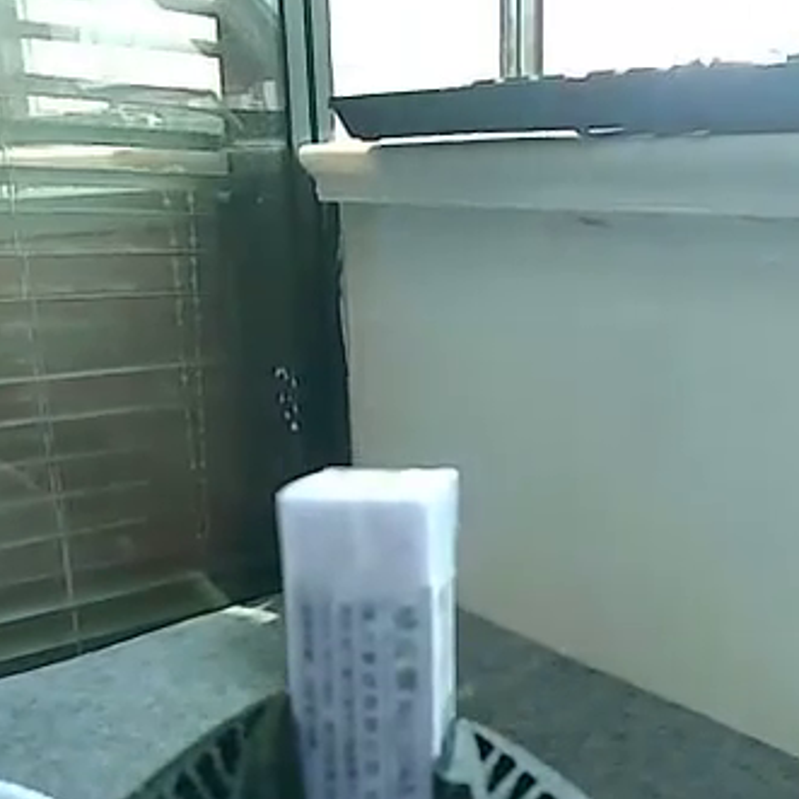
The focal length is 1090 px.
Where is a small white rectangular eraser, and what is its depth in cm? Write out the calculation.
Pixel: (372, 725)
Edge pixels: (300, 749), (445, 749)
Apparent size = 445 - 300 = 145 px
Real size ≈ 1.6 cm
Distance from the camera = focal length · real size / apparent size = 1090 · 1.6 / 145 = 12.0 cm
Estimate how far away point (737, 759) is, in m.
0.475
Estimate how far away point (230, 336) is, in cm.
63.9
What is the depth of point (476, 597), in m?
0.625
